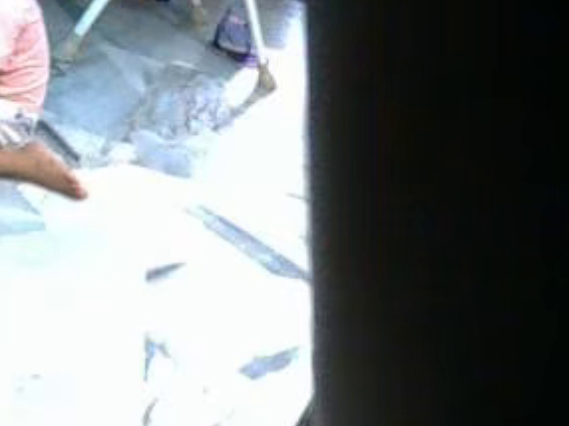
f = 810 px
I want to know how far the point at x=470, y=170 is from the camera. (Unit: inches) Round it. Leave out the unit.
2

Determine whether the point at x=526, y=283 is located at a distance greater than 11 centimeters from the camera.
nope

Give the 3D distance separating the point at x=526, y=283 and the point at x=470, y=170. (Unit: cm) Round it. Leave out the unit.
1

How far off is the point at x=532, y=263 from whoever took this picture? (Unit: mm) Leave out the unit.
58

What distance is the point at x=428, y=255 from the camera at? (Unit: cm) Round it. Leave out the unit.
6

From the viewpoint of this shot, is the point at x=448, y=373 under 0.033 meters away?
nope

